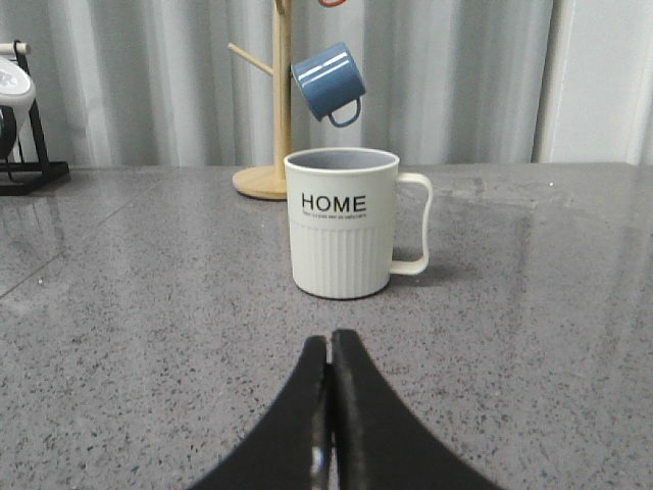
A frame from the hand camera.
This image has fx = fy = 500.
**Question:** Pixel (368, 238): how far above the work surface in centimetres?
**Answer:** 4.7

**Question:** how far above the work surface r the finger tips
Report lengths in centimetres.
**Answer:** 10.4

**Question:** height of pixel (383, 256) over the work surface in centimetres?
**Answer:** 2.8

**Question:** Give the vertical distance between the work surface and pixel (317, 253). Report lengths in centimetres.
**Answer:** 3.5

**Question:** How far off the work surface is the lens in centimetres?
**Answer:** 17.5

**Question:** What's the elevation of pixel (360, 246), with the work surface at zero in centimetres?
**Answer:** 4.2

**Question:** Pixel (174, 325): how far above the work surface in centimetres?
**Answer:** 0.0

